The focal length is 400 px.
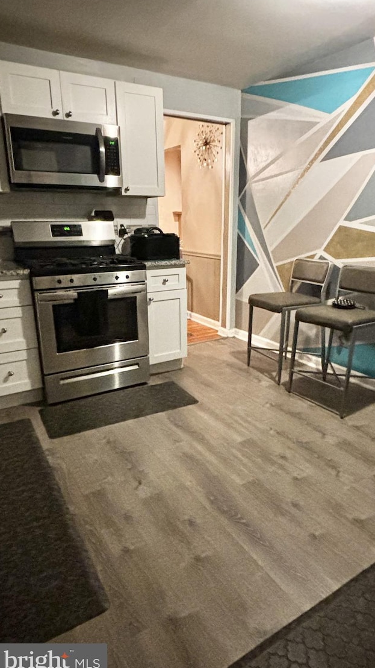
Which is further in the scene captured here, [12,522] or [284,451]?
[284,451]

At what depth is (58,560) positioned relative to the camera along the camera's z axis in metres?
1.47

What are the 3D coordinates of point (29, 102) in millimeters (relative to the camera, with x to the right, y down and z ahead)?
(-1034, -1512, 2602)

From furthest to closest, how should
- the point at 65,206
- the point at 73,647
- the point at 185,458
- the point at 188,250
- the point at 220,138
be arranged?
1. the point at 188,250
2. the point at 220,138
3. the point at 65,206
4. the point at 185,458
5. the point at 73,647

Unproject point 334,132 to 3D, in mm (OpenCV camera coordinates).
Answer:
(1097, -1503, 2966)

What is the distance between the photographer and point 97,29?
2557 millimetres

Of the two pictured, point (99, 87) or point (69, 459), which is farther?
point (99, 87)

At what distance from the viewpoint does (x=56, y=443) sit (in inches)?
88.6

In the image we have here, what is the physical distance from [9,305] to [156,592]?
188 cm

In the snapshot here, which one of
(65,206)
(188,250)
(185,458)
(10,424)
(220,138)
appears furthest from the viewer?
(188,250)

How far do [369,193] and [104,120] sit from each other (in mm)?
1951

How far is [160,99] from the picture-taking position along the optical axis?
120 inches

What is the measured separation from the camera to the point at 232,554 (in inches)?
58.6

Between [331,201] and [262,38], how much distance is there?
47.2 inches

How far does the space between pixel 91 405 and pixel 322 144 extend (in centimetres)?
261

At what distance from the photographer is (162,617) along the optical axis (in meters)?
1.25

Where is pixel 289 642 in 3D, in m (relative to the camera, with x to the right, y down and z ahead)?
(0.30, 0.92, 1.17)

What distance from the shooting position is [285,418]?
2.53m

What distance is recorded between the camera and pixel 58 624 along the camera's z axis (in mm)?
1229

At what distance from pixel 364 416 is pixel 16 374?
90.3 inches

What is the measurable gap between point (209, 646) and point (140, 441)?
119 centimetres

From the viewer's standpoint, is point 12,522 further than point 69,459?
No

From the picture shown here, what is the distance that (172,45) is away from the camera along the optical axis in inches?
110
